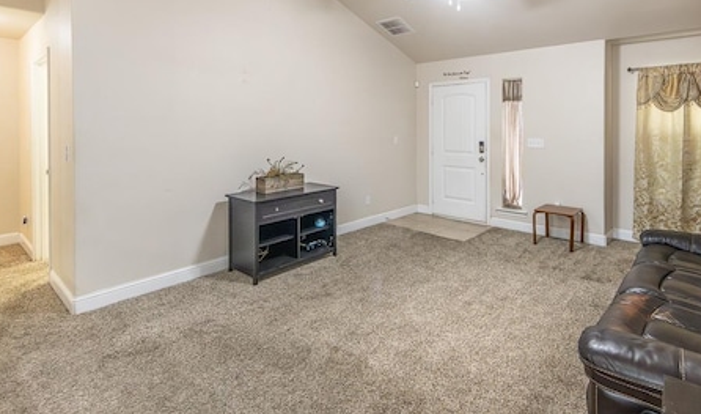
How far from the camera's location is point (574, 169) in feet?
17.5

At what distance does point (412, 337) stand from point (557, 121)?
147 inches

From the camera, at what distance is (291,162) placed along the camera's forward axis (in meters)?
4.70

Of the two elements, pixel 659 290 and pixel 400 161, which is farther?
pixel 400 161

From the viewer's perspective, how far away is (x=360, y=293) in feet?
12.0

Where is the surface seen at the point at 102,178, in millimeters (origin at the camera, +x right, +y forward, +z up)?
(-1882, 3287, 220)

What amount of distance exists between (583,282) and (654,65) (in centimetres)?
281

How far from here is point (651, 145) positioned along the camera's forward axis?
5.02 meters

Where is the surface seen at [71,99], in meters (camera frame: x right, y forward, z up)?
(-2.03, 3.11, 0.78)

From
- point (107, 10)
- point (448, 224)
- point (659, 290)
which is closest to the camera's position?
point (659, 290)

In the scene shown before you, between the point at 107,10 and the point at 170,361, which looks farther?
the point at 107,10

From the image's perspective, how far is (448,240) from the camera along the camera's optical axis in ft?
17.6

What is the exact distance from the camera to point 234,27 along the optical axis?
13.2 feet

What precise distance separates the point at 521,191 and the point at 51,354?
525 centimetres

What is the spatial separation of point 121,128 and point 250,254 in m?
1.45

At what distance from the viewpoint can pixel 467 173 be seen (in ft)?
20.7

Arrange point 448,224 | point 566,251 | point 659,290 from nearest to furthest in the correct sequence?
point 659,290, point 566,251, point 448,224

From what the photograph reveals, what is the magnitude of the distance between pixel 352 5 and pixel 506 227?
3459 millimetres

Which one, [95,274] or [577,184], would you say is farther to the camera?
[577,184]

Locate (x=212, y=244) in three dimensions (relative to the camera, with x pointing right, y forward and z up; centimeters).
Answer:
(-128, 408, -34)

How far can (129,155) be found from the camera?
3415 millimetres

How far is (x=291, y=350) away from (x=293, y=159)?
2464 mm

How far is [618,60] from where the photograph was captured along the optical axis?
5211 mm
